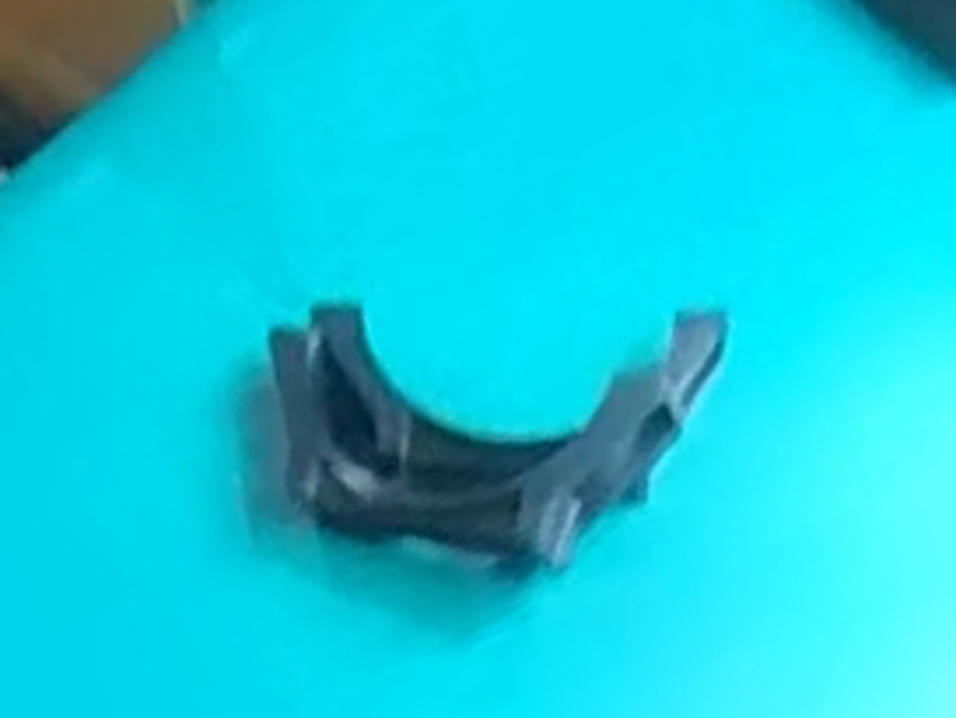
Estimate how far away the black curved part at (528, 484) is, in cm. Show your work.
Endpoints: (267, 363), (719, 369)
Actual size ≈ 9.9 cm
Size in the image = √((719 − 267)² + (369 − 363)²) = 452 px
Focal length ≈ 2060 px
Distance = focal length × actual size / size in the image = 2060 × 9.9 / 452 = 45.1 cm
